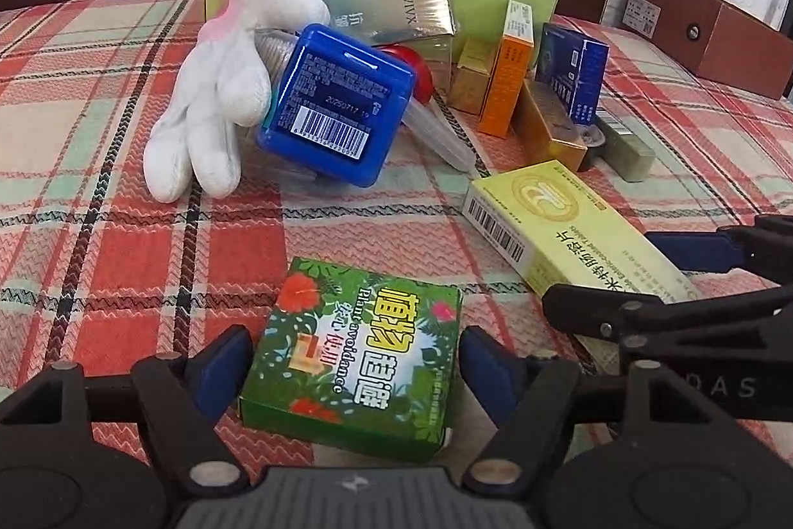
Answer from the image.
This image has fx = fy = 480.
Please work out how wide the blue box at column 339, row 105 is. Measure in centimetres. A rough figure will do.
about 5 cm
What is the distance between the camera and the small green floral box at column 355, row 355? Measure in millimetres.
about 137 mm
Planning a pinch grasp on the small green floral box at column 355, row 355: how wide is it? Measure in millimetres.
about 58 mm
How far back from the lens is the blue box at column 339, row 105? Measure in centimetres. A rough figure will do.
about 19 cm
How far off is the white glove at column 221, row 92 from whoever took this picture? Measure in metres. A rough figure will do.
about 0.19 m
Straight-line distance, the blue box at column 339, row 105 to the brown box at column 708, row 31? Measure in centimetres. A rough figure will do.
about 56 cm
